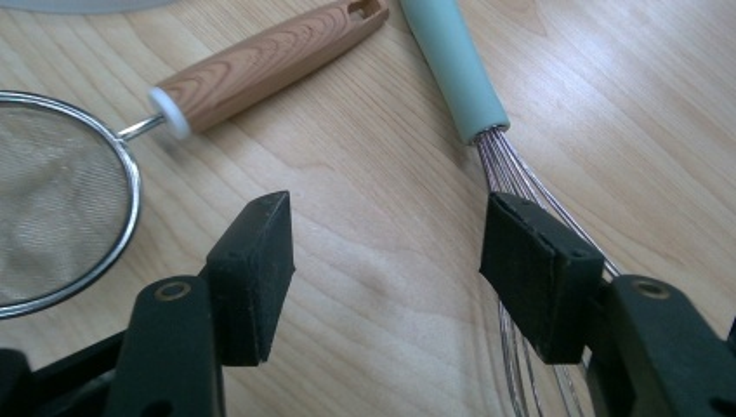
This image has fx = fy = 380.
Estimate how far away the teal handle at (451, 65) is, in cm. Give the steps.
True span ~ 2.1 cm
Endpoints: (435, 73), (477, 54)
Span in the image = sqrt((477 - 435)**2 + (73 - 54)**2) = 46 px
Distance = focal length * true span / span in the image = 380 * 2.1 / 46 = 17.3 cm
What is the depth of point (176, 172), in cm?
15.2
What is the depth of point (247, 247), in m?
0.073
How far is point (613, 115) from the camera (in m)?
0.217
